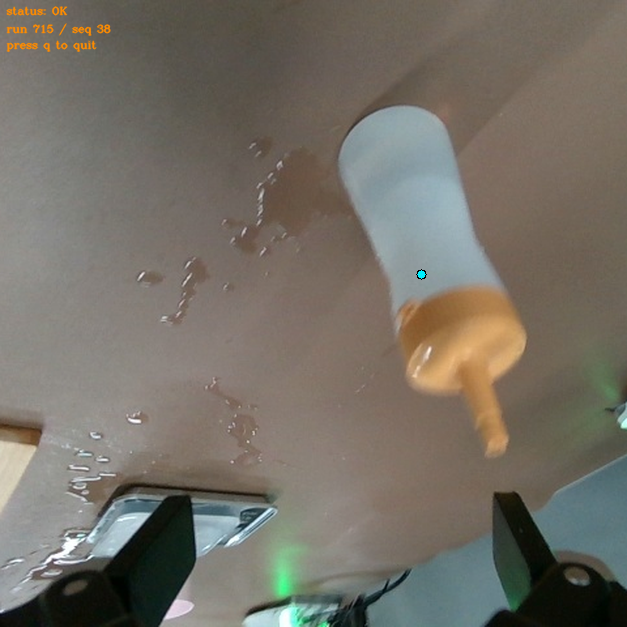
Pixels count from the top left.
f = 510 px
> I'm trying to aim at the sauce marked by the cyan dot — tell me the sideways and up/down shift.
30mm to the right and 70mm up, then it's aligned.
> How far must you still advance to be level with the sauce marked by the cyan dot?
That'd be 64mm.
